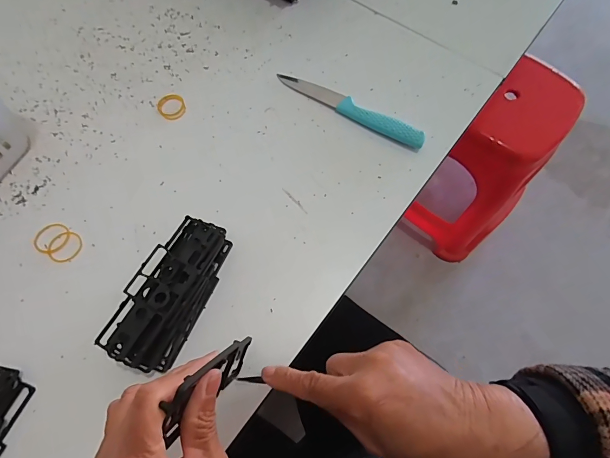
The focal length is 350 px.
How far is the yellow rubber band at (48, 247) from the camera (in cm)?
33.6
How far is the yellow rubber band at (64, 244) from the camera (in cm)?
33.3
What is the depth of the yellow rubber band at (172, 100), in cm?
39.4
